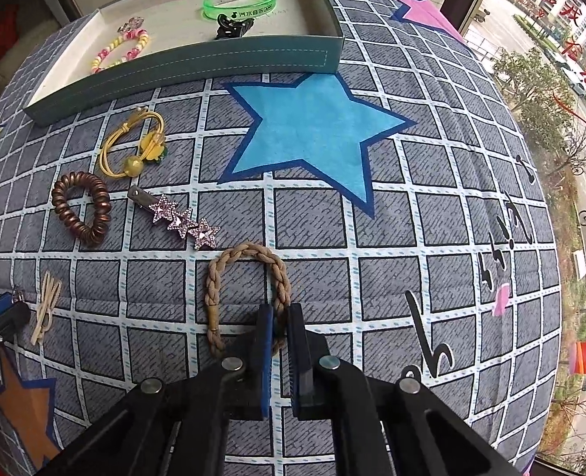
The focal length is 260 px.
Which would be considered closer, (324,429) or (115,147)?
(324,429)

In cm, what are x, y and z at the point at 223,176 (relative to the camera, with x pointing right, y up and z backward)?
(-3.9, 3.5, -14.3)

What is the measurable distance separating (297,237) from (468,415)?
0.168m

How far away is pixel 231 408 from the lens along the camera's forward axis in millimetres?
64

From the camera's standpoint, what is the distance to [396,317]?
0.129 metres

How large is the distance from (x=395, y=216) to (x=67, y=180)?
0.691ft

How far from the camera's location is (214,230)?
13.2 cm

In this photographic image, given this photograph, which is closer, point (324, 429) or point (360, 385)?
point (360, 385)

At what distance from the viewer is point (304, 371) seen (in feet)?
0.252

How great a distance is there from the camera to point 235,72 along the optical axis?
0.533ft

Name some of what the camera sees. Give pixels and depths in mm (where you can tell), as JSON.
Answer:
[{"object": "star-studded clip", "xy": [178, 220], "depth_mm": 128}, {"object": "bead", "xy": [133, 166], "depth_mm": 134}, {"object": "brown coil hair tie", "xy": [83, 208]}]

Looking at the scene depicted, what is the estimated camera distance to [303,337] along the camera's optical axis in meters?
0.094

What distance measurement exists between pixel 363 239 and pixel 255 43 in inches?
5.65

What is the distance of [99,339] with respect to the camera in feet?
0.376

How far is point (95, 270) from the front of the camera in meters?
0.124

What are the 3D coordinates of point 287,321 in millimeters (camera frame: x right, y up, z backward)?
(-2, -38, -116)

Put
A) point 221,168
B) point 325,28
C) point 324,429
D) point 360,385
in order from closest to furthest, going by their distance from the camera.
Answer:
point 360,385 < point 324,429 < point 221,168 < point 325,28

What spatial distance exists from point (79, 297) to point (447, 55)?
0.397 meters
